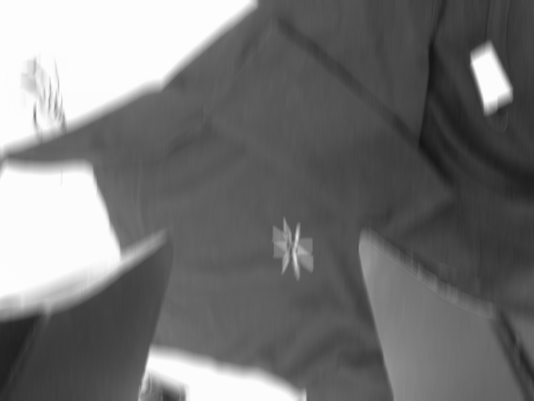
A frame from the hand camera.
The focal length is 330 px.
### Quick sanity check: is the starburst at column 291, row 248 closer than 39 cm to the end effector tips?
yes

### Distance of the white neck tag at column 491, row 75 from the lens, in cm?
Somewhere near 18.3 cm.

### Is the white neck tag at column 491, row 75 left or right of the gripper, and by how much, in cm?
12.8 cm right, more or less.

